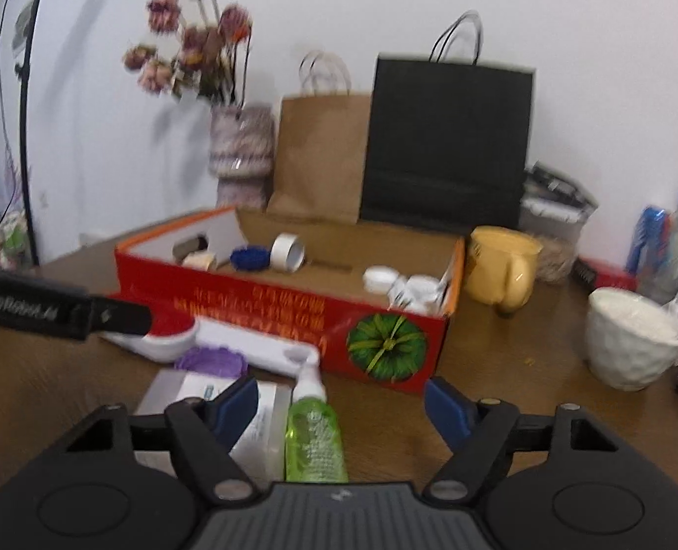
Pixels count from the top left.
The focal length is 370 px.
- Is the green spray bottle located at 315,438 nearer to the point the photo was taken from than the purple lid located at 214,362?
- yes
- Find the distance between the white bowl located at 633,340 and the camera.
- 23.8 cm
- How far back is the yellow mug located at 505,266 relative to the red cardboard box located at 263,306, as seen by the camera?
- 12.2 cm
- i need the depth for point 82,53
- 92.3 cm
